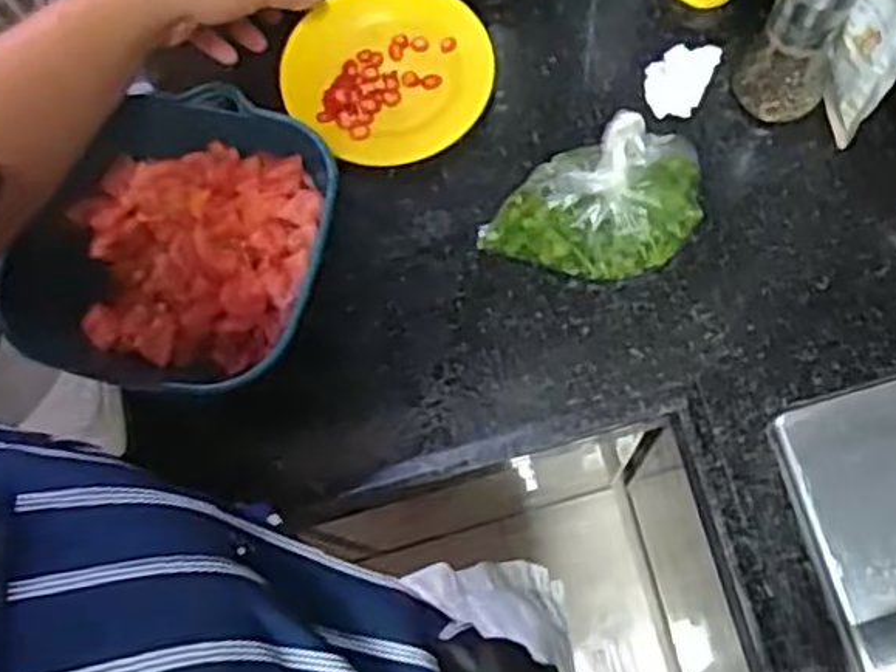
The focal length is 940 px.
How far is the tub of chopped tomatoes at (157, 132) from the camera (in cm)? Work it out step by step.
Edge pixels: (0, 266), (321, 263)
Real span ≈ 20.2 cm
Apparent span = √((321 − 0)² + (266 − 263)²) = 321 px
Distance = focal length × real span / apparent span = 940 × 20.2 / 321 = 59.2 cm
